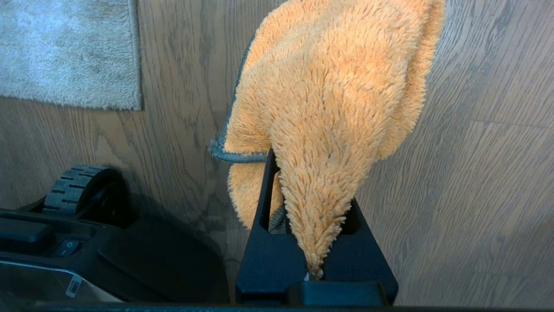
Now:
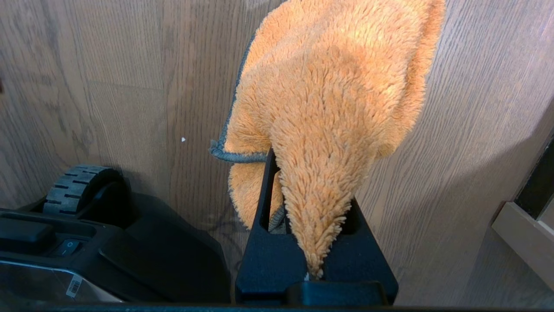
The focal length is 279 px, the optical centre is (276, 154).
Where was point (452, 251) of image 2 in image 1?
out of view
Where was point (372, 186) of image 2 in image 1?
[505, 195]
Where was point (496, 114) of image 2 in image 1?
out of view
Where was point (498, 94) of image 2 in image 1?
out of view
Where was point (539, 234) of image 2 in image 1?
out of view
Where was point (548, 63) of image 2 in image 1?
out of view
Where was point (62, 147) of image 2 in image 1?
[193, 162]
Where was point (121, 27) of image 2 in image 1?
hidden
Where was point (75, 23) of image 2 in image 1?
[231, 38]
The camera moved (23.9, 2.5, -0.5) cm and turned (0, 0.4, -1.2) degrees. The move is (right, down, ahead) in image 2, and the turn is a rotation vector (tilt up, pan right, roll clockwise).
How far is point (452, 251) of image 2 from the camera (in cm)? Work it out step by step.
Match in image 1: out of view, so can't triangulate
Estimated depth: about 56.0 cm
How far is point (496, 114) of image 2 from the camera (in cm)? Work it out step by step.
Match in image 1: out of view, so can't triangulate
Estimated depth: about 44.4 cm
